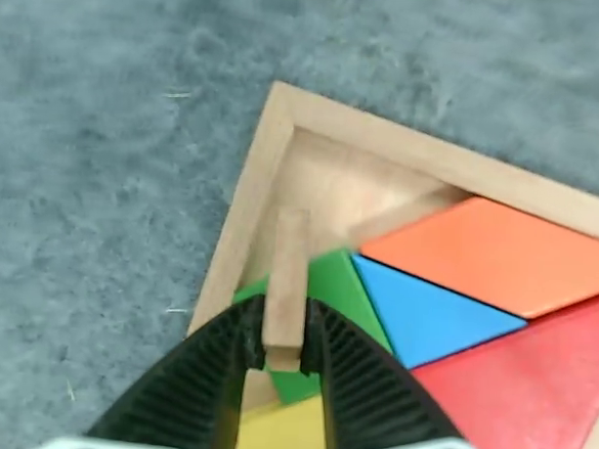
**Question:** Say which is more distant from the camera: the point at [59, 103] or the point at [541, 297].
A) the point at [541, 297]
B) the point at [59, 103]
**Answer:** B)

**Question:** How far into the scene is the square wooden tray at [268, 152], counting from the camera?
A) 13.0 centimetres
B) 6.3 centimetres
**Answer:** A)

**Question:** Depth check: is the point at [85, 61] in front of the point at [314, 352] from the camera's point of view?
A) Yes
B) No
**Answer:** B)

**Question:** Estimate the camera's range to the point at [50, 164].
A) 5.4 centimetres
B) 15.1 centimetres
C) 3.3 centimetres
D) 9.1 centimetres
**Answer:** B)

